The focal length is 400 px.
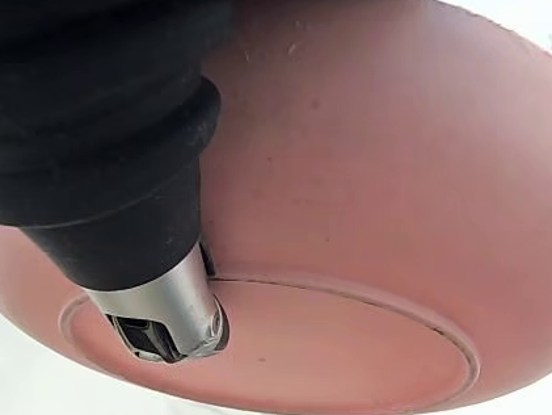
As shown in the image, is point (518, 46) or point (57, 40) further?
point (518, 46)

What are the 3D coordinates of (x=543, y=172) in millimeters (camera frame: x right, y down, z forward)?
(55, -7, 89)

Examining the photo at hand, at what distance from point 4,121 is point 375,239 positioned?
0.07 m

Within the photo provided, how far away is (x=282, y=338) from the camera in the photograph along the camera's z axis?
133mm

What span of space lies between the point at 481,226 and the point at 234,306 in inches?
2.56

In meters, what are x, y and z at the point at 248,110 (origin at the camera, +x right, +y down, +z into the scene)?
(-0.006, -0.019, 0.079)

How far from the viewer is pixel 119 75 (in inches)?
1.85

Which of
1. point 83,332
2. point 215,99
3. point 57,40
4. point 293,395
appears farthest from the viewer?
point 293,395

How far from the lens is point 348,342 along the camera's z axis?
0.13 metres

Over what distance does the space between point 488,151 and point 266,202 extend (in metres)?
0.05

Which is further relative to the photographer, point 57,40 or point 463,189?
point 463,189

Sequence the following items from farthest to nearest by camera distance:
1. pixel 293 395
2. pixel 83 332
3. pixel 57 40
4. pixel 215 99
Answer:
pixel 293 395, pixel 83 332, pixel 215 99, pixel 57 40

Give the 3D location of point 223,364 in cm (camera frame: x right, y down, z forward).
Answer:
(-2.1, 6.4, 15.9)

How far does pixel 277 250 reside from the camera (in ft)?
0.29

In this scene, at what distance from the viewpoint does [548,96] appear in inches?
3.43

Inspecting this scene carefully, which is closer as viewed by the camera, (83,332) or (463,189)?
(463,189)

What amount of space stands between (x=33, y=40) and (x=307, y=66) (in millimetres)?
49

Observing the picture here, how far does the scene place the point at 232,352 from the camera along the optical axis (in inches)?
5.76

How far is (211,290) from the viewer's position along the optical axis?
9.8 cm

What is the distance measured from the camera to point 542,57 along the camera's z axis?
89mm

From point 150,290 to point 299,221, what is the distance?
0.03 meters

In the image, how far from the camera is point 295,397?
0.18 meters
